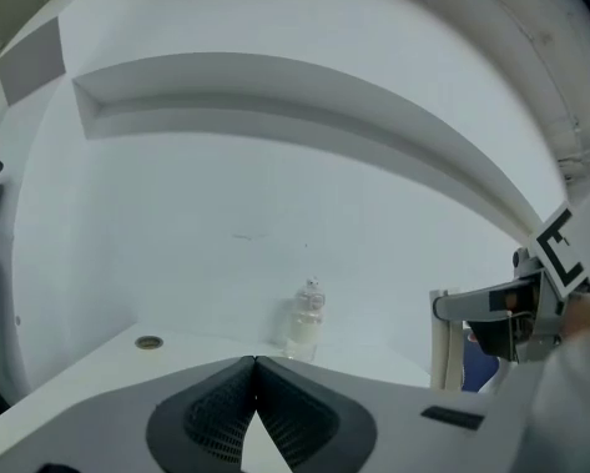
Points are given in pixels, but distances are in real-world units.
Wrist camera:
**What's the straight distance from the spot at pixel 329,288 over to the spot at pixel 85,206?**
Approximately 76.1 cm.

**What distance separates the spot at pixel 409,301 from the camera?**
Approximately 57.7 cm.

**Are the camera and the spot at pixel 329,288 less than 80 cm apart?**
Yes.

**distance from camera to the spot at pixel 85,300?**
Approximately 32.3 cm.

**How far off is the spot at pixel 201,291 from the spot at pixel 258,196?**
Approximately 28.7 cm.

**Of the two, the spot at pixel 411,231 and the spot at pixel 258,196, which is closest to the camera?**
The spot at pixel 258,196.

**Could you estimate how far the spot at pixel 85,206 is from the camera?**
Approximately 34.9 cm.

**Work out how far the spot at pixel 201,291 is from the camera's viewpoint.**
Approximately 42.3 cm.

